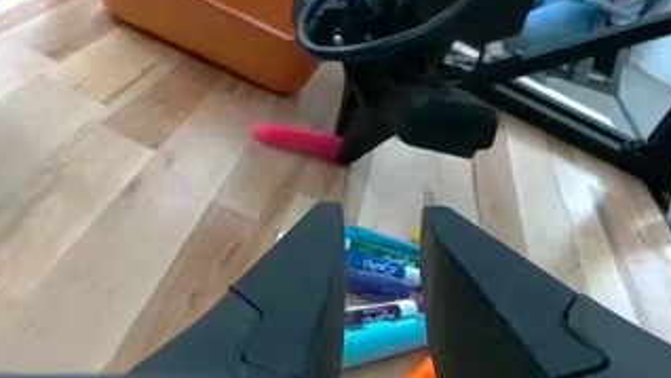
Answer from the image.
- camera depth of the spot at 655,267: 0.605 m.
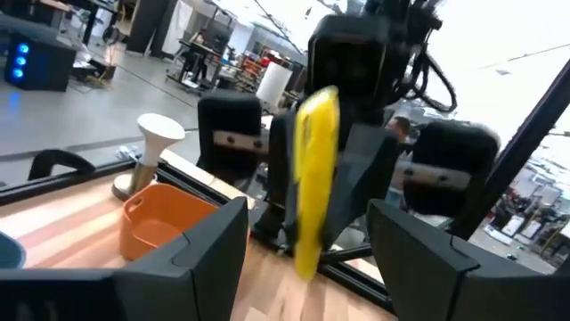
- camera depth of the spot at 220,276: 0.072 m.
